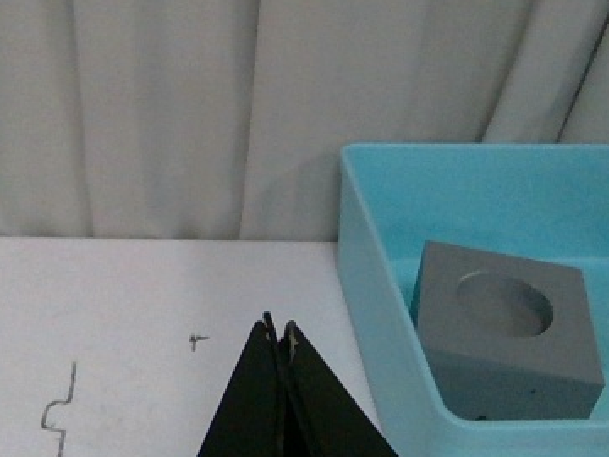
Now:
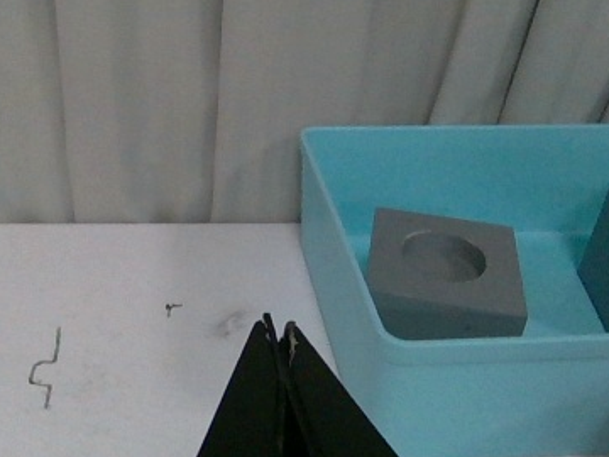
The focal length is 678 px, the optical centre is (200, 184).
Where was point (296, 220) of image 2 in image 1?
[333, 241]
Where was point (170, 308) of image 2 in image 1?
[194, 341]
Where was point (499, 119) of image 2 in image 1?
[561, 134]
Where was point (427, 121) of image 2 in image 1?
[481, 136]
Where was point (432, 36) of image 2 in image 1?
[492, 46]
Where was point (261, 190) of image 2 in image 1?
[295, 207]
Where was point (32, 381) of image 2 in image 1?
[45, 425]
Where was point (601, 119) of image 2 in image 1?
out of view
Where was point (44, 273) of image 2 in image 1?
[60, 295]
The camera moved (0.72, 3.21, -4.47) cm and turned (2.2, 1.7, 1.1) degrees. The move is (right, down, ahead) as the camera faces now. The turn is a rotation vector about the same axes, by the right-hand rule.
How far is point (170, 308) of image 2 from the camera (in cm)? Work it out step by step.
Match in image 1: (194, 341)
Lens distortion: small
Without the rotation = (194, 341) rotated by (-2.2, -1.7, -1.1) degrees = (177, 369)
Disparity in y = 369 - 308 = 61 px
Pixels from centre = 369 - 184 = 185 px
Depth = (focal length * move down - pixels from centre * move ahead) / disparity = (678 * 3.21 - 185 * (-4.47)) / 61 = (2176.38 - (-826.95)) / 61 = 3003.33 / 61 = 49.2 cm
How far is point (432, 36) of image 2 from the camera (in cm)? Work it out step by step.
Match in image 1: (492, 46)
Lens distortion: small
Without the rotation = (492, 46) rotated by (-2.2, -1.7, -1.1) degrees = (464, 69)
Disparity in y = 69 - 36 = 33 px
Pixels from centre = 69 - 184 = -115 px
Depth = (focal length * move down - pixels from centre * move ahead) / disparity = (678 * 3.21 - (-115) * (-4.47)) / 33 = (2176.38 - 514.05) / 33 = 1662.33 / 33 = 50.4 cm
